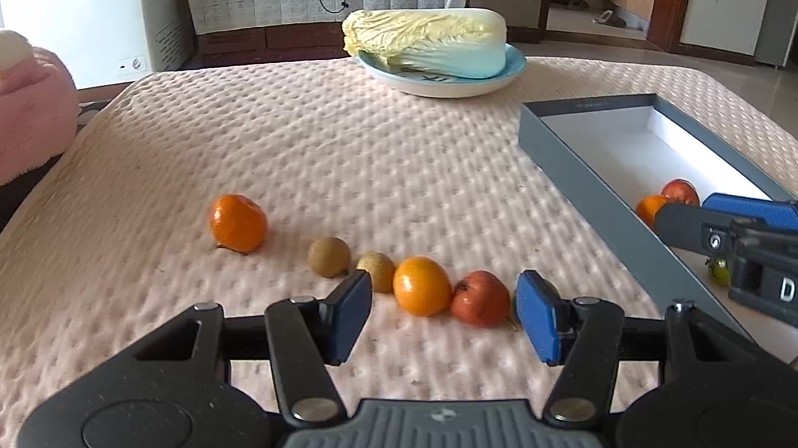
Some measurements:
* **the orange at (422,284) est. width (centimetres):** 3.2
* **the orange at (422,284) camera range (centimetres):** 22.9
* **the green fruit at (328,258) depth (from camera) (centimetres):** 24.9
